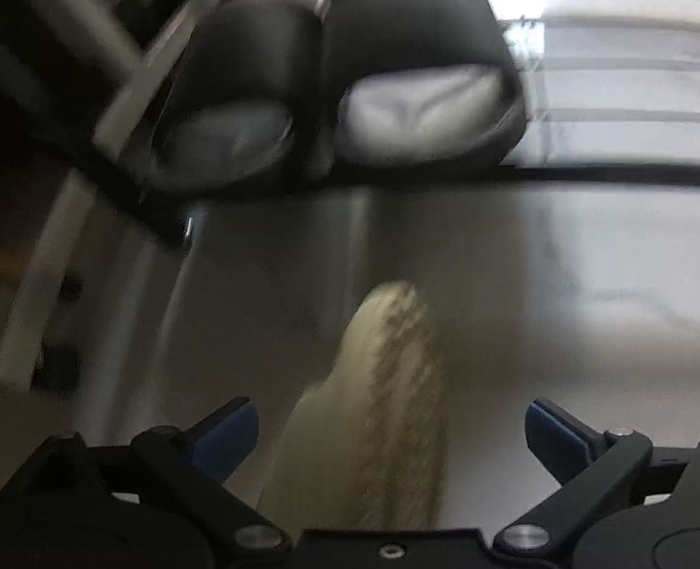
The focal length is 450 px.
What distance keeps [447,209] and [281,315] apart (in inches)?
4.37

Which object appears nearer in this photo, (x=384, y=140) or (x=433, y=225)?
(x=384, y=140)

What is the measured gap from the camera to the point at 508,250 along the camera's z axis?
0.228 meters

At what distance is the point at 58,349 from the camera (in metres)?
0.317

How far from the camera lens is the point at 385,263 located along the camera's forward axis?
0.248 m

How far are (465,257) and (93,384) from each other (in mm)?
269

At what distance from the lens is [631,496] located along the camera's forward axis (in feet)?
0.225

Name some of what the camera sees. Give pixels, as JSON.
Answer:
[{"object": "cream slipper", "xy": [384, 417]}]

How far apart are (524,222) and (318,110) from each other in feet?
0.407

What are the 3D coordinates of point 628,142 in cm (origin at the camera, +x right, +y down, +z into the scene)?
(16.6, -9.0, 22.9)

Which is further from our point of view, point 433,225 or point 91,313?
point 91,313

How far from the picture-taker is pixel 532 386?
19.8cm

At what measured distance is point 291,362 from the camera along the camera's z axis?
243 millimetres

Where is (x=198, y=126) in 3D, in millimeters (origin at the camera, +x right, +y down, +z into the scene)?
(-88, -90, 239)

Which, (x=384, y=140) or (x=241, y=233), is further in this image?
(x=241, y=233)

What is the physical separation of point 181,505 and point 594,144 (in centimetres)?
27.3

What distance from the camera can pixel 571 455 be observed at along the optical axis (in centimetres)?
9.6

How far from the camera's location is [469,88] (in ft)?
0.694
